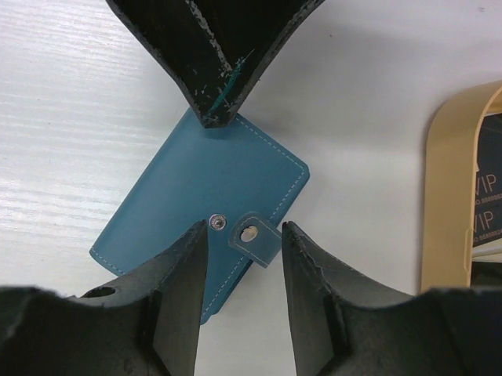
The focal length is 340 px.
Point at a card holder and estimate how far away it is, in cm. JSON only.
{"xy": [223, 176], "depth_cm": 17.7}
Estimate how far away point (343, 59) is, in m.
0.201
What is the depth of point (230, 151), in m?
0.176
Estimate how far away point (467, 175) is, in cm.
18.0
